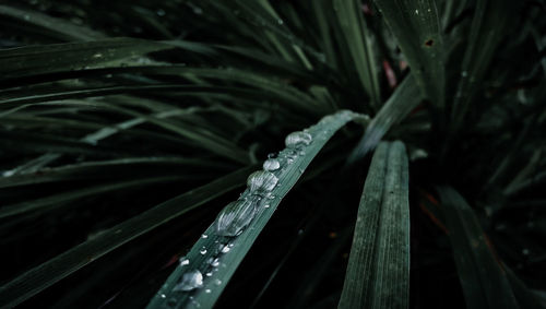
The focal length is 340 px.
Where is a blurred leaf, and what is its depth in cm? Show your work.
Pixel: (389, 116)
Endpoints: (351, 161), (415, 81)
Size in the image = √((415 - 351)² + (161 - 81)²) = 102 px
Real size ≈ 3.3 cm
Depth = focal length × real size / size in the image = 340 × 3.3 / 102 = 11.0 cm
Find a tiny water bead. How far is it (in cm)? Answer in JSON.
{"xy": [236, 216], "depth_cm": 5.9}
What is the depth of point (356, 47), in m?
0.12
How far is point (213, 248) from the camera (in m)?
0.06
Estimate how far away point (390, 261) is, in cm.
6.2
